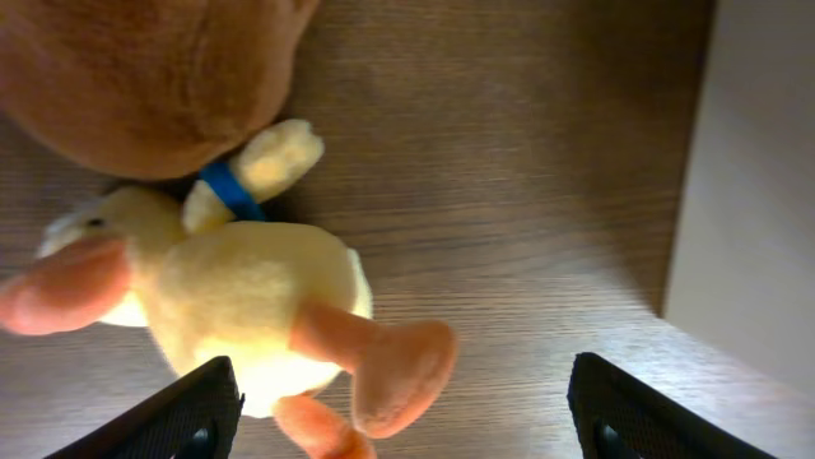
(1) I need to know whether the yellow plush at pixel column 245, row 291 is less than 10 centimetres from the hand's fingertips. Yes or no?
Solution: Yes
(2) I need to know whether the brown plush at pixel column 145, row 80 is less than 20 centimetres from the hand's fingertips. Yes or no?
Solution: Yes
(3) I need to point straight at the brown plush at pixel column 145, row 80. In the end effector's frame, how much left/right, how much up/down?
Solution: Left by 6.5 centimetres / up by 6.1 centimetres
